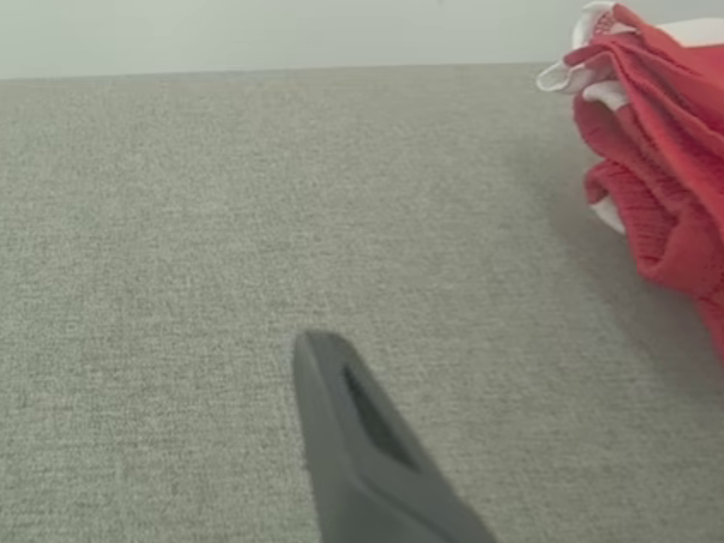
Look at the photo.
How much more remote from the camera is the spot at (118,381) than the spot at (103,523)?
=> roughly 1.5 in
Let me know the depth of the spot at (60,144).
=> roughly 13.7 in
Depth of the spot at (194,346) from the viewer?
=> roughly 9.7 in
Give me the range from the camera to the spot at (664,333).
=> roughly 11.2 in
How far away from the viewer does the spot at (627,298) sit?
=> roughly 11.7 in
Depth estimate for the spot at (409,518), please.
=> roughly 3.3 in
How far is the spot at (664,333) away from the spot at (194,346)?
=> roughly 5.7 in
